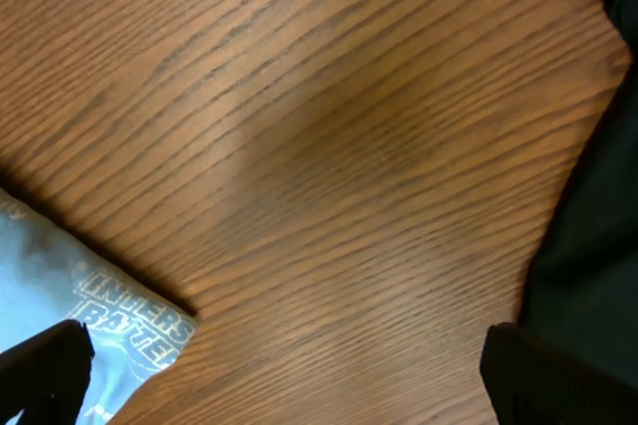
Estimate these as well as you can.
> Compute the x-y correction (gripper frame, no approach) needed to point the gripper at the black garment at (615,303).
Right by 20.2 cm, then down by 9.9 cm
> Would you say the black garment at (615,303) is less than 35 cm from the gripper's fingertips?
Yes
